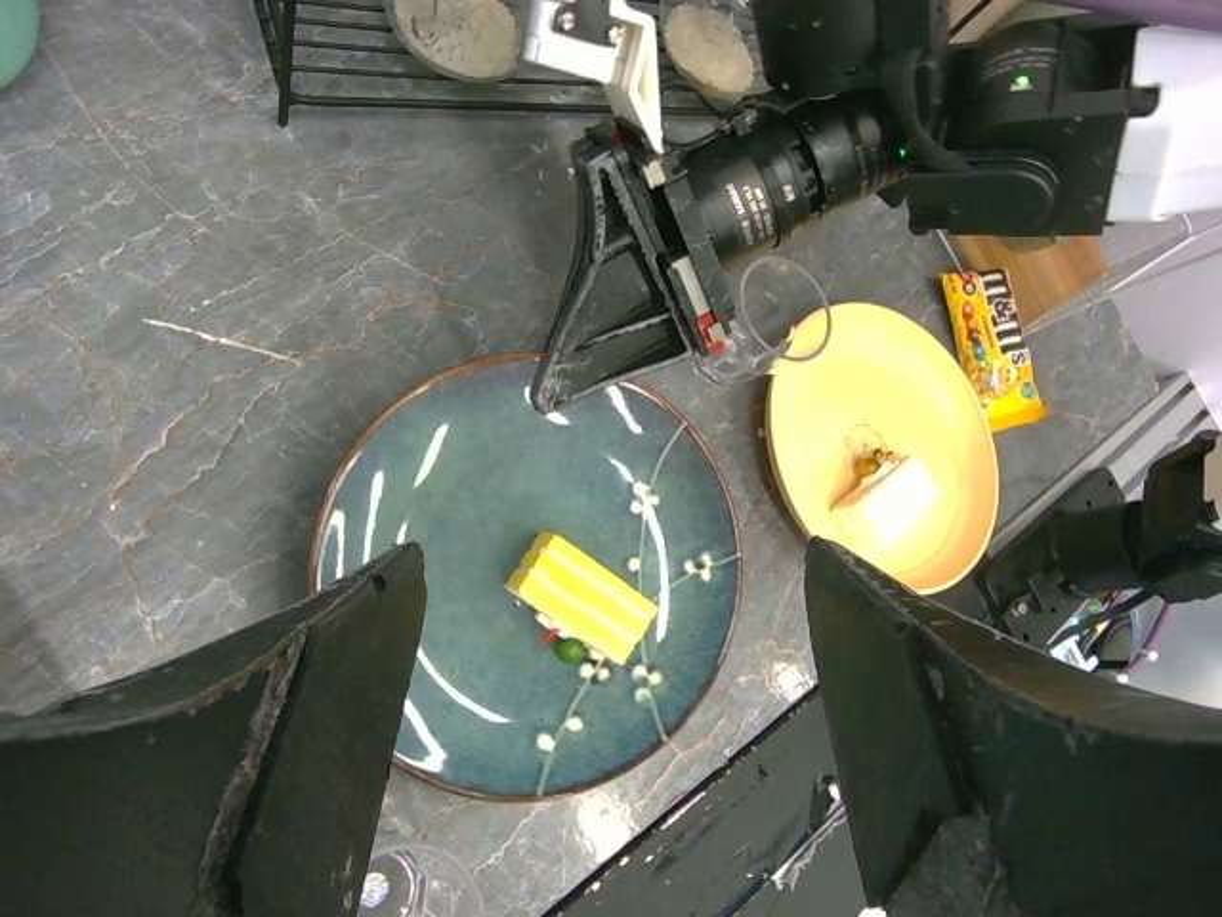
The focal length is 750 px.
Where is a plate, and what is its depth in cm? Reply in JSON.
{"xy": [464, 472], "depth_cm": 36.3}
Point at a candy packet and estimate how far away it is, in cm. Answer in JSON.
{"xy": [995, 354], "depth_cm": 57.6}
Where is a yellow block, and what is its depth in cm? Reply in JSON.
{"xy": [558, 581], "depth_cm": 35.0}
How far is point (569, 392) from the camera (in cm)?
36.6
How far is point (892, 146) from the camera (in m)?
0.318
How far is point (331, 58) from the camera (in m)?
0.413
